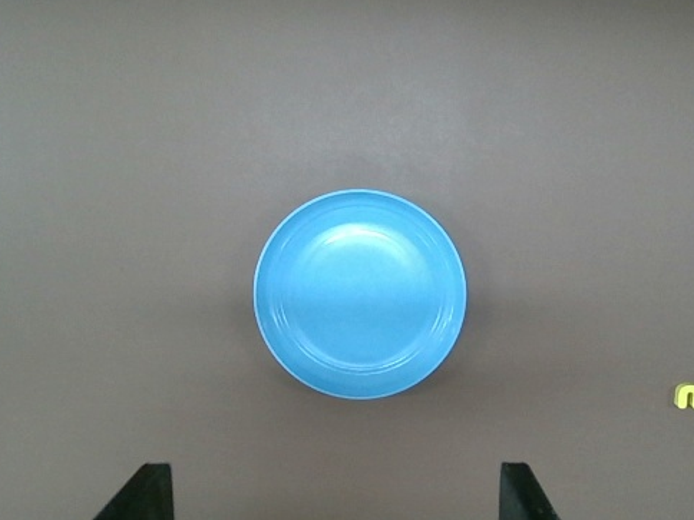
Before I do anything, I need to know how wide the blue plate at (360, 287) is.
19.6cm
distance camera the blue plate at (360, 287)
53.2cm
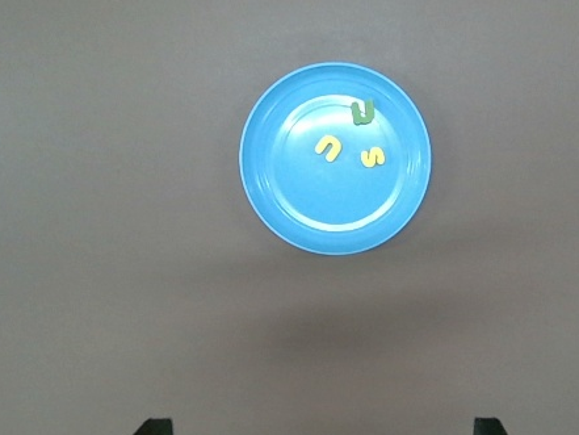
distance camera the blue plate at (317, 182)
54.5cm
